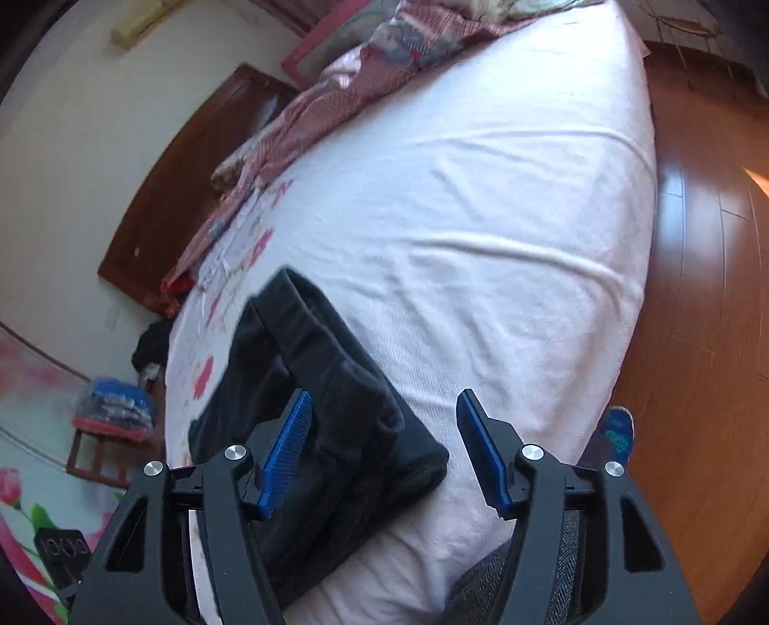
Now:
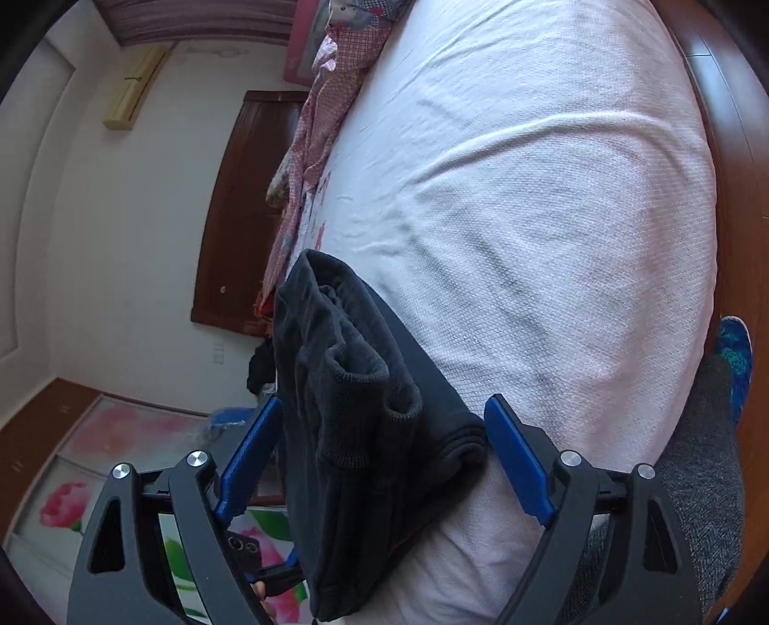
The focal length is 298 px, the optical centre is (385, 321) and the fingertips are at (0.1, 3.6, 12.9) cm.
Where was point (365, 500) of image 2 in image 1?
[346, 496]
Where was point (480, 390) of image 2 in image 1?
[447, 426]
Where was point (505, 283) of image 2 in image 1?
[483, 355]
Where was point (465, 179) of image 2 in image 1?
[466, 265]
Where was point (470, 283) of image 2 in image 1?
[452, 346]
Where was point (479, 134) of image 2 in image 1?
[487, 234]
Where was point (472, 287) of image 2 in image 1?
[454, 349]
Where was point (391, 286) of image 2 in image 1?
[366, 324]
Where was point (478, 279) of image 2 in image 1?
[460, 345]
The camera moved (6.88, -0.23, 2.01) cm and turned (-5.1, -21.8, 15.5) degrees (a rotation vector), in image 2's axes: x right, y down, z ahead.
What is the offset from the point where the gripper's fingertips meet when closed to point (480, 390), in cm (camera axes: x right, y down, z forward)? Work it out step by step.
Match in image 1: (447, 426)
Lens distortion: small
Corrected for the turn = (447, 426) rotated by (5.1, 21.8, -15.5) degrees = (606, 374)
Disparity in x = 606 − 480 = 126 px
Pixels from centre = 606 − 385 = 221 px
Depth = (focal length × move right − pixels from centre × move ahead) / disparity = (298 × 6.88 − 221 × 2.01) / 126 = (2050.24 − 444.21) / 126 = 1606.03 / 126 = 12.7 cm
Right of the camera ≈ 4.3 cm
Down from the camera ≈ 3.1 cm
Offset = (right, down, depth) − fingertips = (4.3, 3.1, 12.7) − (0.1, 3.6, 12.9) = (4.2, -0.5, -0.2) cm
Between the fingers? maybe
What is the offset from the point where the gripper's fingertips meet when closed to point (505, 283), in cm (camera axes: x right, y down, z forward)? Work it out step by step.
Match in image 1: (483, 355)
Lens distortion: small
Corrected for the turn = (483, 355) rotated by (5.1, 21.8, -15.5) degrees = (637, 281)
Disparity in x = 637 − 505 = 132 px
Pixels from centre = 637 − 385 = 252 px
Depth = (focal length × move right − pixels from centre × move ahead) / disparity = (298 × 6.88 − 252 × 2.01) / 132 = (2050.24 − 506.52) / 132 = 1543.72 / 132 = 11.7 cm
Right of the camera ≈ 5.0 cm
Down from the camera ≈ -1.6 cm
Offset = (right, down, depth) − fingertips = (5.0, -1.6, 11.7) − (0.1, 3.6, 12.9) = (4.9, -5.2, -1.2) cm
Between the fingers? no
